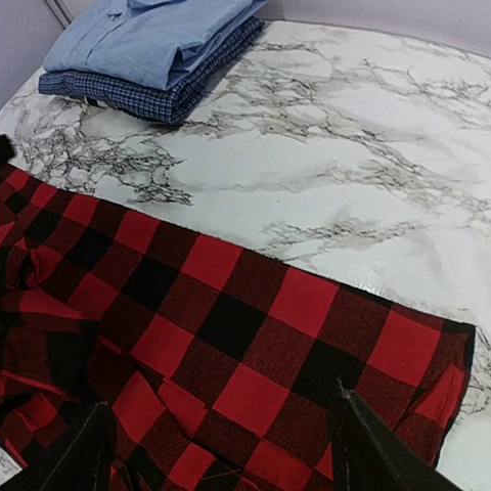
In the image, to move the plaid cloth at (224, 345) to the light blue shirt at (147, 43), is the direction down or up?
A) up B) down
A
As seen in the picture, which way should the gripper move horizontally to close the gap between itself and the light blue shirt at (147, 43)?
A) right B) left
B
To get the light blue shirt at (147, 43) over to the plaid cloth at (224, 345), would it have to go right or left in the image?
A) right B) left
A
